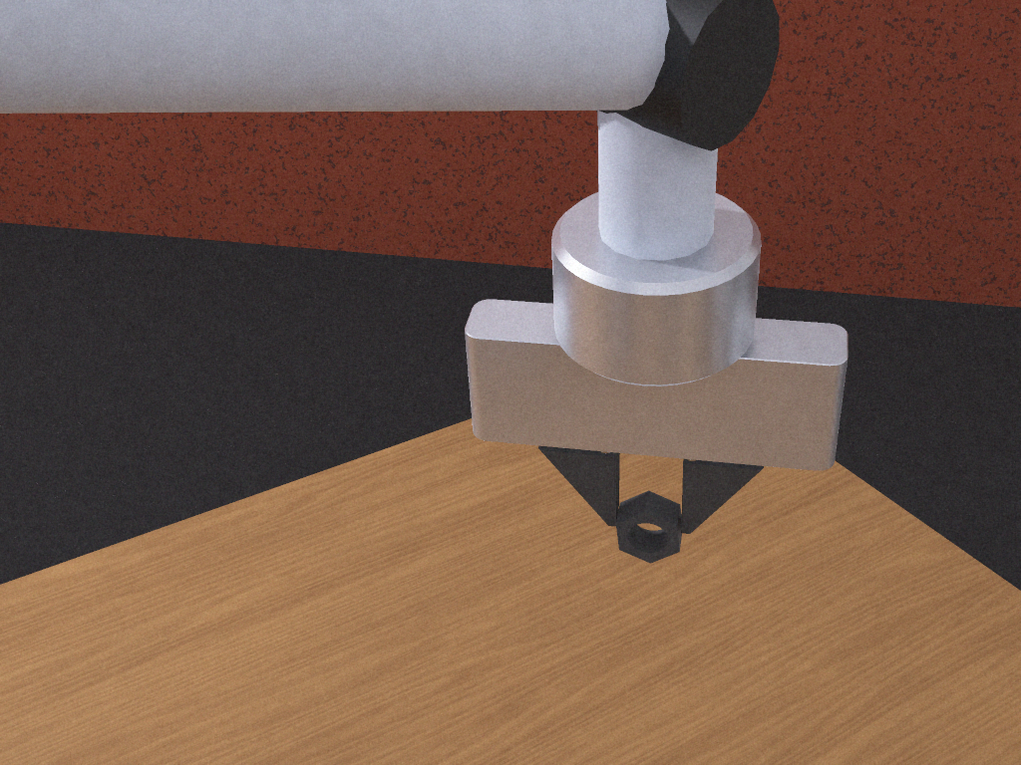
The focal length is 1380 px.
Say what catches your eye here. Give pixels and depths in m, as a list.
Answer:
- nut (644,539): 0.591 m

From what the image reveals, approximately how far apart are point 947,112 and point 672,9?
2179 mm

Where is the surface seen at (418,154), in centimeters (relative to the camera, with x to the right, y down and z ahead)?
(-17.3, -42.8, 260.0)

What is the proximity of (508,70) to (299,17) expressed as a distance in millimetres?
76

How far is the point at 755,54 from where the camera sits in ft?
1.455

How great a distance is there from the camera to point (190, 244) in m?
2.729

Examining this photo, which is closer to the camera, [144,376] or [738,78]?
[738,78]

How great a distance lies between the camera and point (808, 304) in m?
2.617

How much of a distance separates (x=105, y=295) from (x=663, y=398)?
2186 mm

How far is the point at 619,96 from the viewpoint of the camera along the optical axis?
42.0 cm

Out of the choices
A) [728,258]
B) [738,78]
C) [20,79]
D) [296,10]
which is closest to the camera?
[20,79]

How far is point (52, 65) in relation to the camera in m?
0.270

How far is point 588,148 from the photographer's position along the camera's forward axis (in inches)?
100.64

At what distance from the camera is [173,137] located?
263.6 cm

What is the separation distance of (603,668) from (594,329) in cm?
42.0

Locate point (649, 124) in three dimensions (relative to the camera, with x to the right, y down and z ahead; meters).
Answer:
(0.045, -0.083, 0.443)

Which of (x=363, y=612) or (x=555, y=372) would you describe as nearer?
(x=555, y=372)

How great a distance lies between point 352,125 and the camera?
2582mm
